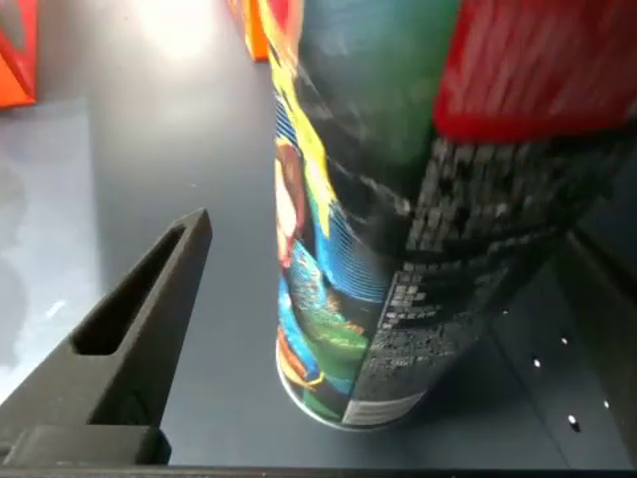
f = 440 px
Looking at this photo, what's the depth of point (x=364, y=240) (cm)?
7.0 cm

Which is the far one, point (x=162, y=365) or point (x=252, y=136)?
point (x=252, y=136)

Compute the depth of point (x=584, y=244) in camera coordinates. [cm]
9.8 cm

